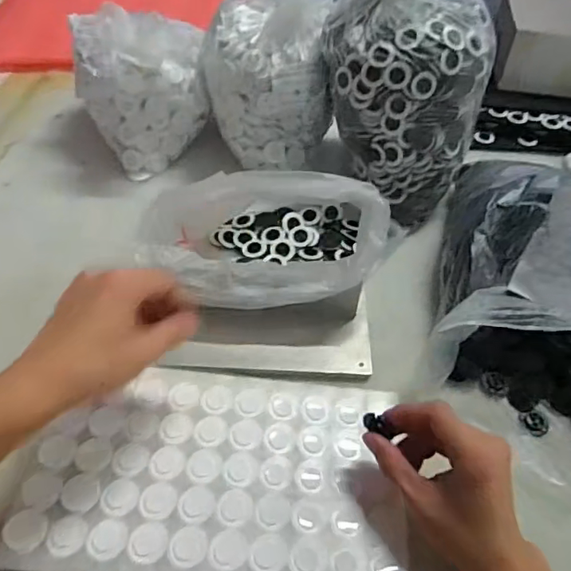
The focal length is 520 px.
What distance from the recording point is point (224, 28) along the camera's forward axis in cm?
59.9

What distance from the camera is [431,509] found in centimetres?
35.2

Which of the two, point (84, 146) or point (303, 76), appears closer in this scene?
point (303, 76)

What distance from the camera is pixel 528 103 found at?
765mm

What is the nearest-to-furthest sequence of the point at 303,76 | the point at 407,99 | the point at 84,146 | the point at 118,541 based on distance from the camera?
the point at 118,541 → the point at 407,99 → the point at 303,76 → the point at 84,146

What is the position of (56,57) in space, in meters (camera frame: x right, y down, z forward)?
(-0.370, -0.371, 0.852)

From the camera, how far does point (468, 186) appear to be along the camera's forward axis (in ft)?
1.982

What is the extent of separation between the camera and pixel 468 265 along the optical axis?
514 millimetres

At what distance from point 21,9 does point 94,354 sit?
2.762ft

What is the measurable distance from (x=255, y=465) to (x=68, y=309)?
0.190 meters

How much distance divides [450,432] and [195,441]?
20.1cm

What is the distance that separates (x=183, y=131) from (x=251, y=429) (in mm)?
410

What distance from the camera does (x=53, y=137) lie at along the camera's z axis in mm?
719

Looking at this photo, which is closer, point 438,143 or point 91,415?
point 91,415

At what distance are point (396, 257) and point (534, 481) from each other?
0.264 metres

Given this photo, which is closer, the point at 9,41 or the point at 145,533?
the point at 145,533

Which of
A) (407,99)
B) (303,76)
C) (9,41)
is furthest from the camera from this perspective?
(9,41)

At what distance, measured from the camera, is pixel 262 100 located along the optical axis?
595 mm

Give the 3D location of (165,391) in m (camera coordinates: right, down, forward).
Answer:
(-0.103, 0.091, 0.457)

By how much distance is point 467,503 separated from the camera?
0.344 m

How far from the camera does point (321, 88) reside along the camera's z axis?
1.984ft

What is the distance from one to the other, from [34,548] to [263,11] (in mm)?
589

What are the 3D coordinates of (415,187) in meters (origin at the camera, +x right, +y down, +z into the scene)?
(0.152, -0.115, 0.598)
